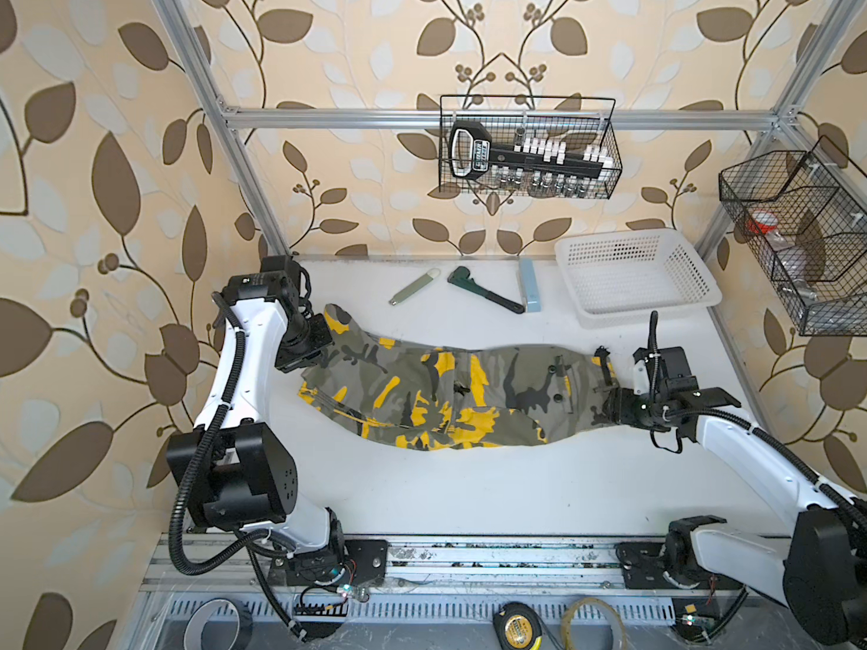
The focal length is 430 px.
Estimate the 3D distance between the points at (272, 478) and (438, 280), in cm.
78.6
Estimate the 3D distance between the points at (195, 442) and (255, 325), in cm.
15.1
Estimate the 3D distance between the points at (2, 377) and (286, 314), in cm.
33.1
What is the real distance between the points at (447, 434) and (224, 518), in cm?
47.2
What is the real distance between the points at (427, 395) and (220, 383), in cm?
51.3
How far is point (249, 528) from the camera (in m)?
0.49
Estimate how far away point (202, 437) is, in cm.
43.2
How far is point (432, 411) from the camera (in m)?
0.92
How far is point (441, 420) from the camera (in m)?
0.89
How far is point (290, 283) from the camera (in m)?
0.60
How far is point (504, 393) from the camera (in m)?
0.94
